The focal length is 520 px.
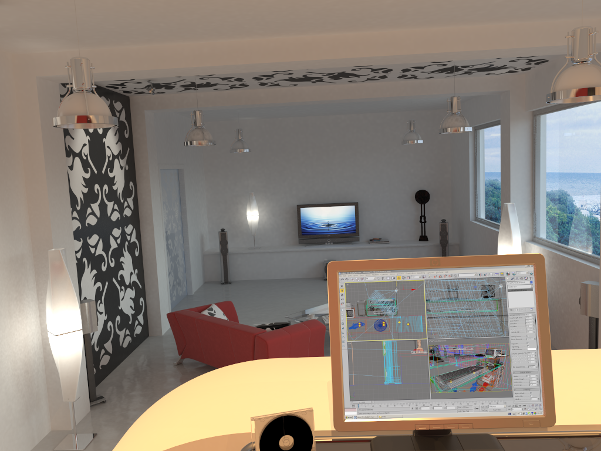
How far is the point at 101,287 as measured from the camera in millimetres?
6224

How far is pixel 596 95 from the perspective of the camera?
290cm

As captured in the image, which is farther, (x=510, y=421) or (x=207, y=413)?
(x=207, y=413)

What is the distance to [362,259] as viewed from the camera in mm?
11225

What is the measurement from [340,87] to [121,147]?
3.10m

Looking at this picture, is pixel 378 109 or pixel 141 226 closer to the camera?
pixel 141 226

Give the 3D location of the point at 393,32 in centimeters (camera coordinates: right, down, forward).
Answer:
(79, -165, 443)

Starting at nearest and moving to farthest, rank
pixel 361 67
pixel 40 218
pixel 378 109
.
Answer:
pixel 40 218 < pixel 361 67 < pixel 378 109

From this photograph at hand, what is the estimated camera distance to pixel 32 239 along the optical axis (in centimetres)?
478

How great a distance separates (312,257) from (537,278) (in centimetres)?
1020

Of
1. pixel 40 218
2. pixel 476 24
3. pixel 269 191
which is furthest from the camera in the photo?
pixel 269 191

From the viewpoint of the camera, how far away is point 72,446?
15.3ft

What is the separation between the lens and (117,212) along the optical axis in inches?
267

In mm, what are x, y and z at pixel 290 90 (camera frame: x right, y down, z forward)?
(-135, -1889, 7269)

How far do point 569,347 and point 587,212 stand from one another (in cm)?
161

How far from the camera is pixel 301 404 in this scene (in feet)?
4.69

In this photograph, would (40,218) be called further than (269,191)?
No

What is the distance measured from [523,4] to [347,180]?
25.8ft

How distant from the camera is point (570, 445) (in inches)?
46.5

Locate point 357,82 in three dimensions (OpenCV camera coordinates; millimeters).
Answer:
(772, -1948, 7095)

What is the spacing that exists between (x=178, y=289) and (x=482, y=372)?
9.05 m

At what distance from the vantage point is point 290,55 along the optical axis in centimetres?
449

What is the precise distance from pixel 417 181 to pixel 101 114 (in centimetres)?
925
